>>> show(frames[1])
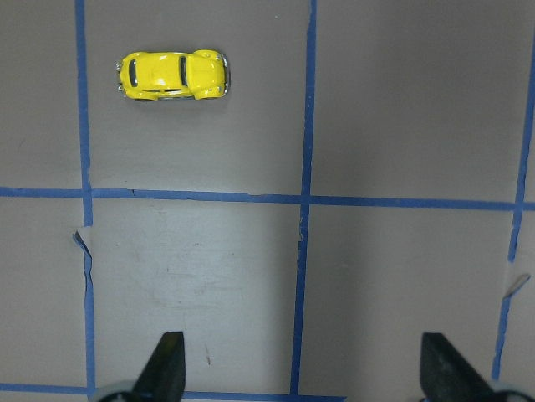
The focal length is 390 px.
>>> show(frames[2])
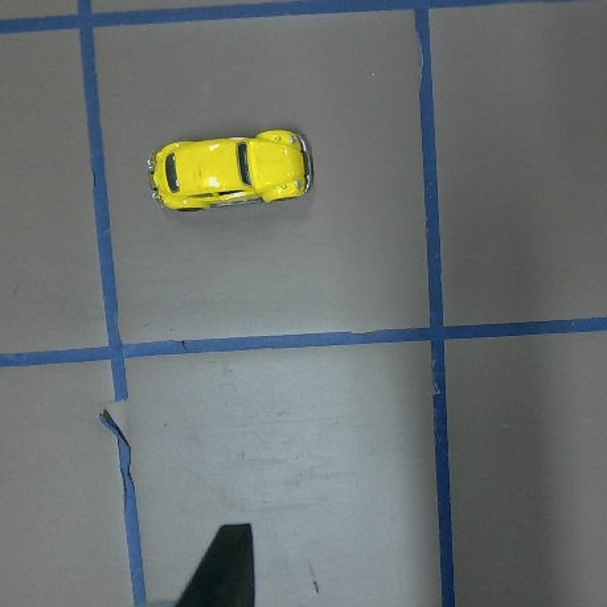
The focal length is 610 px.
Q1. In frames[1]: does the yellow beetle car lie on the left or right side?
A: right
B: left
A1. B

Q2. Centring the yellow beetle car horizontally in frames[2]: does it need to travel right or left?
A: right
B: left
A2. A

